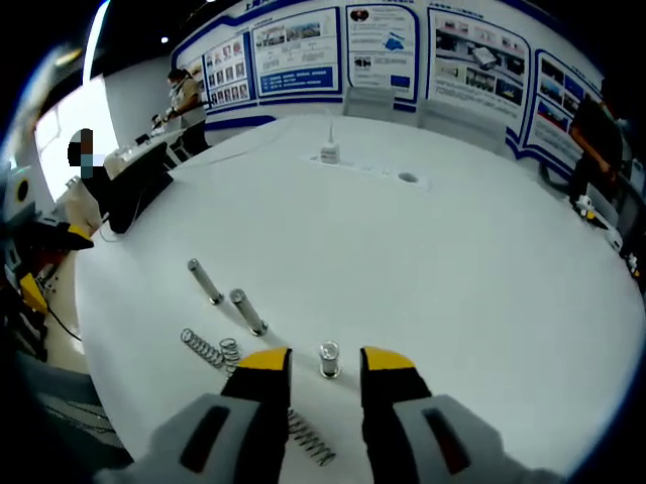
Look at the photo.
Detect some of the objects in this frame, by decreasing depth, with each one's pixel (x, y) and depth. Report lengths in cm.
- white chair: [370, 103], 149.0 cm
- white chair: [473, 128], 63.8 cm
- silver metal pin: [215, 295], 19.1 cm
- metal spring: [229, 348], 16.3 cm
- metal spring: [205, 350], 15.5 cm
- silver metal pin: [238, 297], 13.8 cm
- silver metal pin: [330, 368], 13.3 cm

